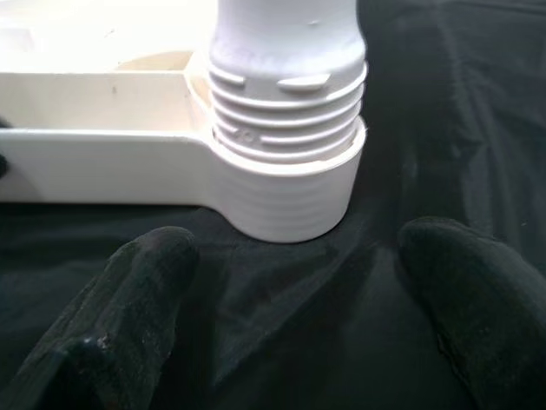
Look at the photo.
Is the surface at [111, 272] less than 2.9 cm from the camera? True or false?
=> false
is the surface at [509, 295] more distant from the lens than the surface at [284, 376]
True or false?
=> false
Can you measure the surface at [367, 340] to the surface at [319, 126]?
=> 6.0 cm
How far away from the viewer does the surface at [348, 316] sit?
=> 10.3 cm
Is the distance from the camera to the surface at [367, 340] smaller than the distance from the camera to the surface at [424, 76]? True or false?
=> true
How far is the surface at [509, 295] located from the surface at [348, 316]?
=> 4.8 cm
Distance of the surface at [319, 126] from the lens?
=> 9.0 cm
